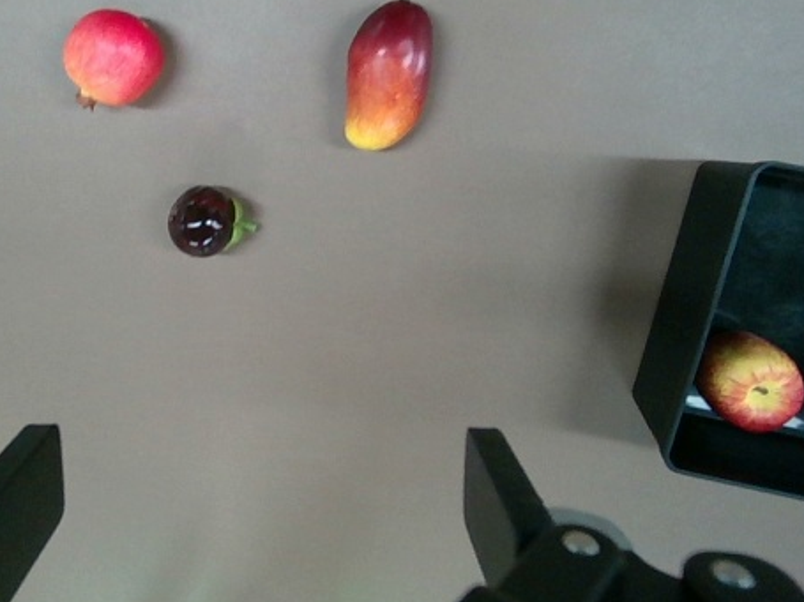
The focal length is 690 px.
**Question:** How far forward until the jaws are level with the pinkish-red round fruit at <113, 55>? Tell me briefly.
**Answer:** I'd say 15.7 inches.

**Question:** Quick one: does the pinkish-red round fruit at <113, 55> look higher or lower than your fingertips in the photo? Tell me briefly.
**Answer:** In the photo, the pinkish-red round fruit at <113, 55> appears higher than the fingertips.

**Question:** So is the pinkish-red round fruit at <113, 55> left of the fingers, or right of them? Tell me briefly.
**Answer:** I'd say left.

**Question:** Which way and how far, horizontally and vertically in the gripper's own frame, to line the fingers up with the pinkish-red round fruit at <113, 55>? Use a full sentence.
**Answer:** It's 5.7 inches left and 5.8 inches up in the gripper's frame.

